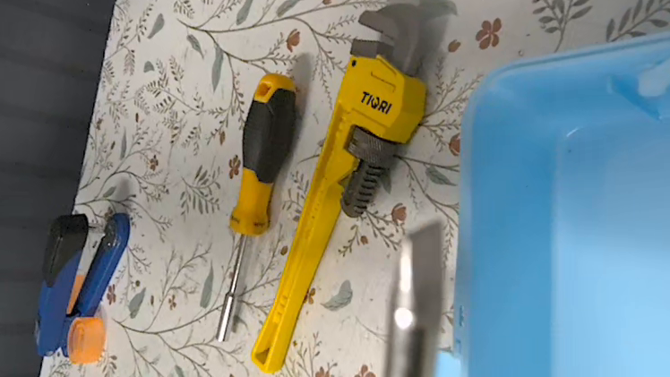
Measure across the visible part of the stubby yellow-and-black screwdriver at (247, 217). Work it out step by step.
Real span ≈ 19.1 cm
Opposite edges: (219, 340), (281, 75)
Span in the image = √((281 − 219)² + (340 − 75)²) = 272 px
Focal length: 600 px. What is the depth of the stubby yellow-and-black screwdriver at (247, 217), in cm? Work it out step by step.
Distance from the camera = focal length × real span / span in the image = 600 × 19.1 / 272 = 42.1 cm
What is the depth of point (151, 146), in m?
0.57
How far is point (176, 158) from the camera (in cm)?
54.0
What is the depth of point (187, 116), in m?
0.54
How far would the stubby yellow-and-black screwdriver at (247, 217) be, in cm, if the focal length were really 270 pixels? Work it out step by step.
Distance from the camera = focal length × real span / span in the image = 270 × 19.1 / 272 = 19.0 cm
